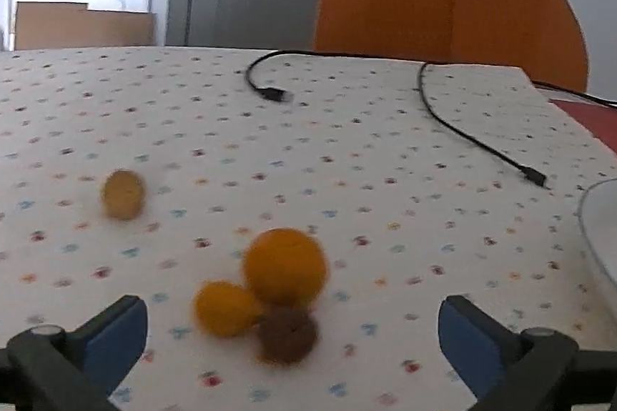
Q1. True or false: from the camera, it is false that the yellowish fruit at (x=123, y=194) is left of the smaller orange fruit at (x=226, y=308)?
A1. false

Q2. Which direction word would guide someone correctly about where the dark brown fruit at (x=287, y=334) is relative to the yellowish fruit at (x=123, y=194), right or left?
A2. right

